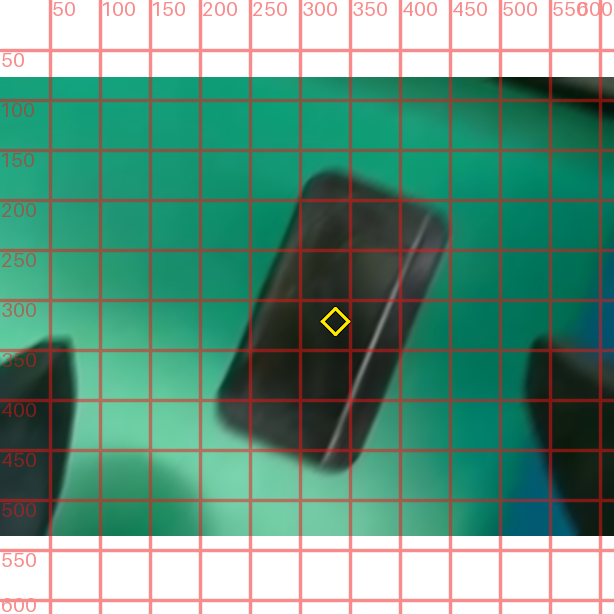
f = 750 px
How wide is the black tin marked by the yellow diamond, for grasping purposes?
31 mm
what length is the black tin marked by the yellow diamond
57 mm
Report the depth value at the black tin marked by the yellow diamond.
149 mm
